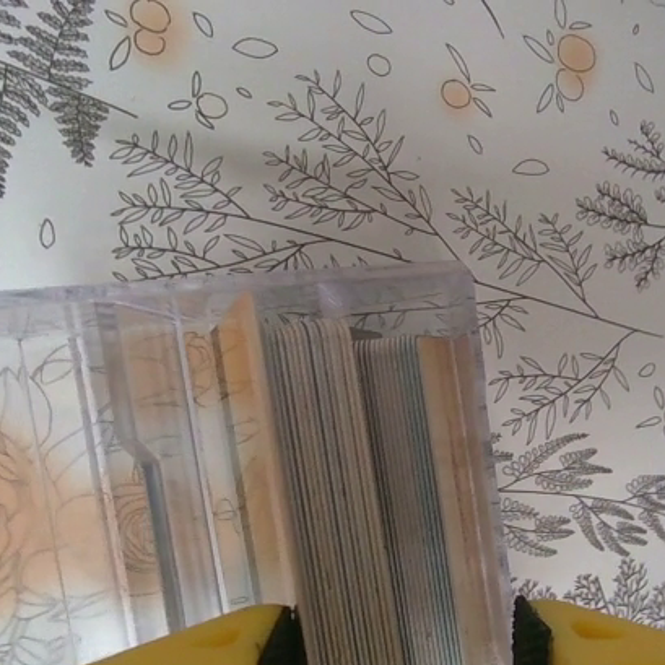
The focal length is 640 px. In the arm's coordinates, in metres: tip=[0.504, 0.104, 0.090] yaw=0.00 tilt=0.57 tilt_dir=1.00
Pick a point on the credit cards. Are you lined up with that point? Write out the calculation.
Credit cards: pixel (361, 521)
Going straight down, the gripper lands at: (381, 608)
Offset right in the picture ~ -0.003 m
Offset up in the picture ~ 0.015 m
Picture right, in the arm's axes = (cos(yaw), sin(yaw)) = (cos(0.00), sin(0.00)) = (1.000, 0.000)
Picture up, in the arm's axes = (-sin(yaw), cos(yaw)) = (0.000, 1.000)
Move = offset right * picture right + offset up * picture up = -0.003 * (1.000, 0.000) + 0.015 * (0.000, 1.000) = (-0.003, 0.015) m
Target = tip + move = (0.504, 0.104) + (-0.003, 0.015) = (0.501, 0.119) m
Length of the move = sqrt((-0.003)**2 + 0.015**2) = 0.015 m
Lined up (within 0.02 m)? 0.015 < 0.02, so yes
